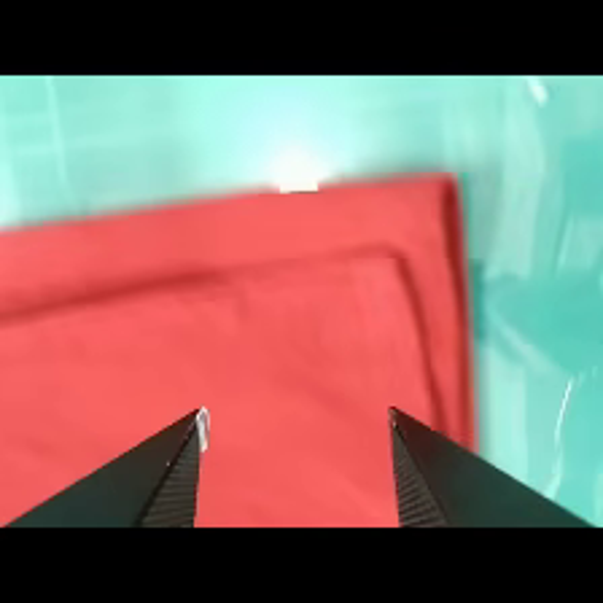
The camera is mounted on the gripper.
**Question:** distance from camera to the surface at (x=499, y=265)? (in mm) Tell me briefly.
**Answer:** It's 246 mm away.

**Question:** Looking at this photo, what's the depth of the surface at (x=313, y=504)? (in mm) Tell me briefly.
**Answer:** Its depth is about 297 mm.

**Question:** By how much does the camera's distance to the surface at (x=208, y=456) exceed its distance to the surface at (x=539, y=216)? (in mm) Tell me briefly.
**Answer:** About 68 mm.

**Question:** What is the depth value of the surface at (x=442, y=281)? (in mm) Tell me briefly.
**Answer:** The depth is 255 mm.

